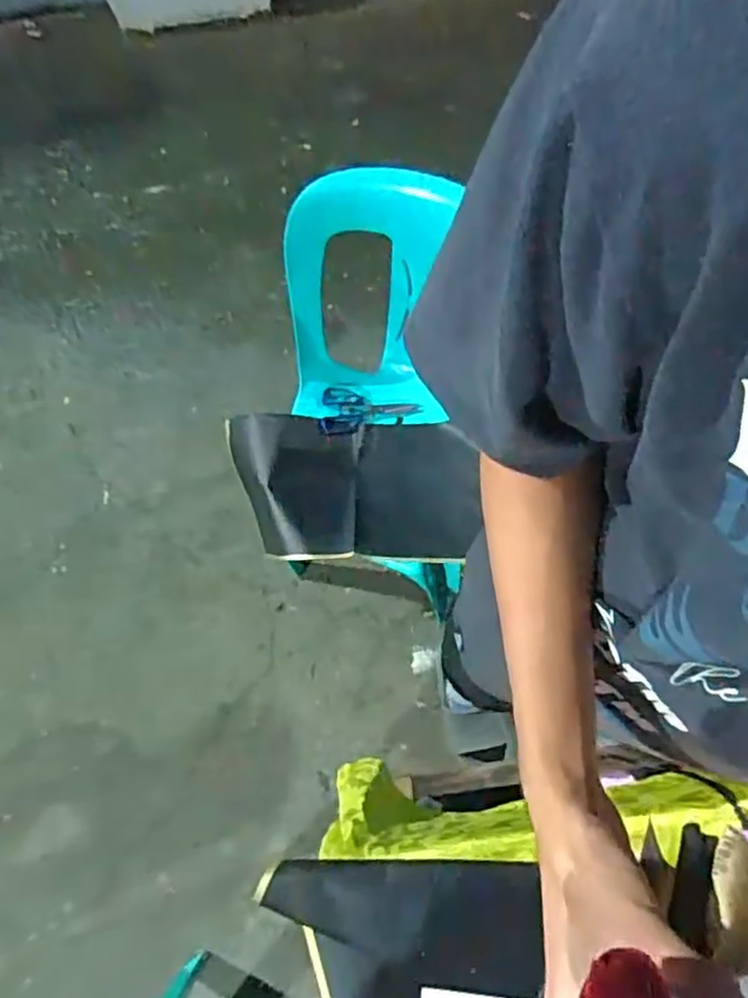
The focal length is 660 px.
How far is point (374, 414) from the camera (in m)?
1.199
